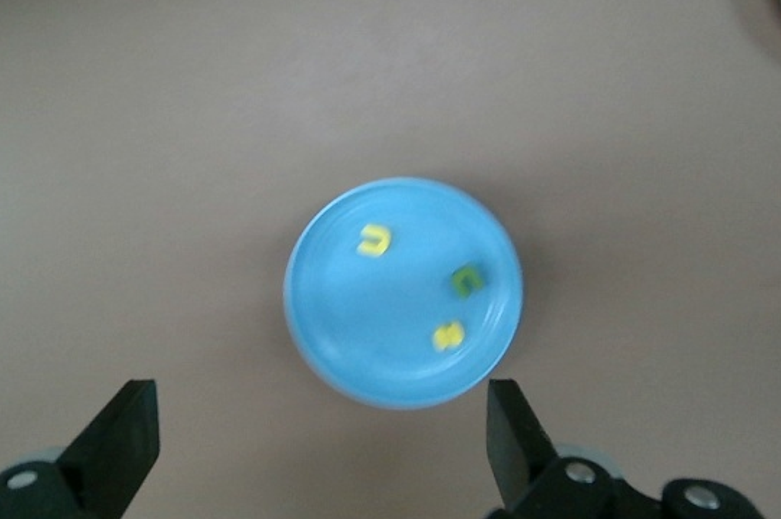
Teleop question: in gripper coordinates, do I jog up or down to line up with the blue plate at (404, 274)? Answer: down
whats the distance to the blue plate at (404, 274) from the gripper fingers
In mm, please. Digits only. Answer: 329
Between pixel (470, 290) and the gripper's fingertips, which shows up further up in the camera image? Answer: pixel (470, 290)
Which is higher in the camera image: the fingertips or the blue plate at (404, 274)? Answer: the blue plate at (404, 274)
